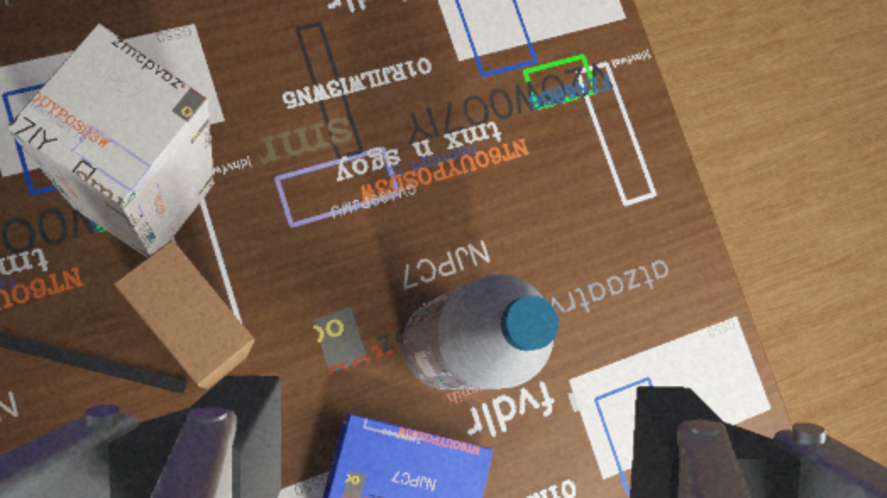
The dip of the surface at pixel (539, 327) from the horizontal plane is 0 deg.
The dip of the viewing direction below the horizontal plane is 75 deg.
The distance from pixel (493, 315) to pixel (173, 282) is 7.1 inches.
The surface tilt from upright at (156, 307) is 90 deg.
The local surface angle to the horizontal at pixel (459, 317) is 63 deg.
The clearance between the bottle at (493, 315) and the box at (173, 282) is 4.5 inches.
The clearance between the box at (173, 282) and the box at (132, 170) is 1.3 inches.
